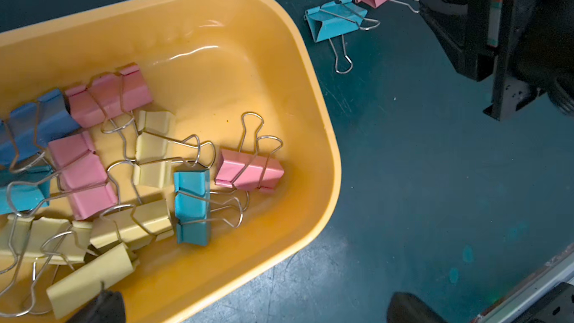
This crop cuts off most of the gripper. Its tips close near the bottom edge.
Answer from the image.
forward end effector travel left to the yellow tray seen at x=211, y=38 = 16.7 cm.
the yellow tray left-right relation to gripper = Left.
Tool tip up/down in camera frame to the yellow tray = Up.
